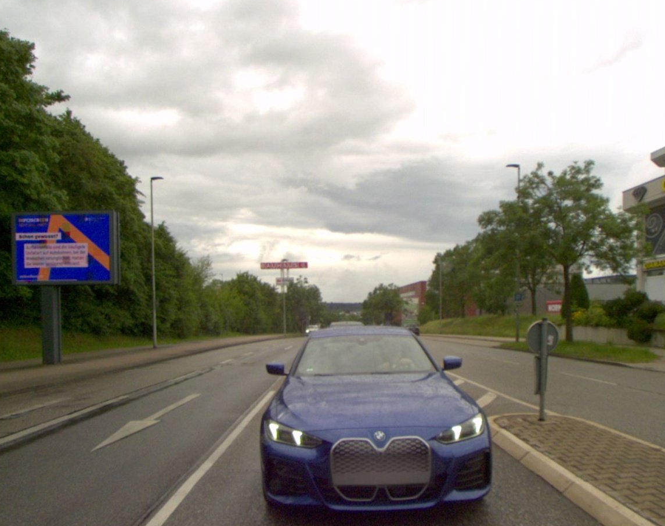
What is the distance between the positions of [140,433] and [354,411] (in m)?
5.15

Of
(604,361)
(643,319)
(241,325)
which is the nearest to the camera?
(604,361)

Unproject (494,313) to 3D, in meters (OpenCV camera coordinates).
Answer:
(20.40, 6.69, 66.51)

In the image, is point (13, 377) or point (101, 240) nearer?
point (13, 377)

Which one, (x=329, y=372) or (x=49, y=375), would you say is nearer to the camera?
(x=329, y=372)

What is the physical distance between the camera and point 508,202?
2717cm

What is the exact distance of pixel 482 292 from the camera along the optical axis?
208 ft

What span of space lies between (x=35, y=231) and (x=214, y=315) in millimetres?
38869

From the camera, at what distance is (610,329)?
32.1 metres

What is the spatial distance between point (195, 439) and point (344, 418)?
4309 mm

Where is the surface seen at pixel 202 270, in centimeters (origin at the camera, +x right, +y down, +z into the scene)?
(-1357, 102, 5526)

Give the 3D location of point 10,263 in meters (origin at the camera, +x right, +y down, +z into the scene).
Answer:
(-14.83, 0.16, 24.38)

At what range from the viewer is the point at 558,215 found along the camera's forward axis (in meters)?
24.7

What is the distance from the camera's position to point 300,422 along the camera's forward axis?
4.04 metres

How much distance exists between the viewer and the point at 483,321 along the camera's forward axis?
63.7m

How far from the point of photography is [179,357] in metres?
25.1

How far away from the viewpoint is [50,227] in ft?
65.3

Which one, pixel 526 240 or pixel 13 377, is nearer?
pixel 13 377

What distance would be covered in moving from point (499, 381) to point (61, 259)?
16.1 meters

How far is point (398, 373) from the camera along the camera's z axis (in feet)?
19.8

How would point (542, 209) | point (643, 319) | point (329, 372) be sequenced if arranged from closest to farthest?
point (329, 372)
point (542, 209)
point (643, 319)

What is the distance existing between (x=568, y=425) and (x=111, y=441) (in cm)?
685

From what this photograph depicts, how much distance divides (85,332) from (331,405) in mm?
33376
